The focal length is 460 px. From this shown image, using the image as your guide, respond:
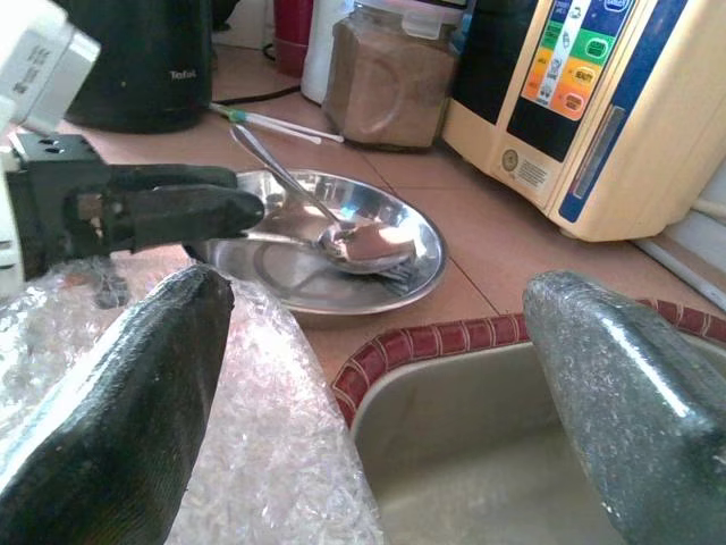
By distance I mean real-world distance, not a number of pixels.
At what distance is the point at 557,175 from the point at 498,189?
0.343ft

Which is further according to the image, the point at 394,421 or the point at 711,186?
the point at 711,186

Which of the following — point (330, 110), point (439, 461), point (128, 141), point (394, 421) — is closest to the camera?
point (394, 421)

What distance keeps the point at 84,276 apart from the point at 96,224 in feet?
0.074

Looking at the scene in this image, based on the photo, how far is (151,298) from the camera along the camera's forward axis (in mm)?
77

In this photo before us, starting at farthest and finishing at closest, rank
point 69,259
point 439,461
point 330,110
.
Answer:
point 330,110 > point 439,461 > point 69,259

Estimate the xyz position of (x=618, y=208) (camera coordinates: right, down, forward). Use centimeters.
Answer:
(19.6, -4.4, 35.0)

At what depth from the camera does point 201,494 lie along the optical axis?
13.8 cm

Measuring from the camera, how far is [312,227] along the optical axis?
1.029 feet

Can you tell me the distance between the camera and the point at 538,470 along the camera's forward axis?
378mm

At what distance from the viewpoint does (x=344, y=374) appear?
0.763 feet

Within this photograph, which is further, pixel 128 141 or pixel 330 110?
pixel 330 110

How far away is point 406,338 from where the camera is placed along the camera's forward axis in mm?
262

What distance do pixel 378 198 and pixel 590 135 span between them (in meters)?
0.167

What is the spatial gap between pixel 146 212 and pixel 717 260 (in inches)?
18.66

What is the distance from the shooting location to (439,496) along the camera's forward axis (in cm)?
34.6

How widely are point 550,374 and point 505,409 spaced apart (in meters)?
0.267

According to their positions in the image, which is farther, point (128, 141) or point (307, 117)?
point (307, 117)

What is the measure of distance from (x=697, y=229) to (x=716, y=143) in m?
0.108

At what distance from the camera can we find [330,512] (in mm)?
140

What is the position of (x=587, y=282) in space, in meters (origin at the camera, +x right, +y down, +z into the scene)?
(0.041, 0.003, 0.083)

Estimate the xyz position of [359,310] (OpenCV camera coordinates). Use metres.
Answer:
(-0.003, 0.023, 0.236)

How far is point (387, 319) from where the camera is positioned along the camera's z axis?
0.270 m
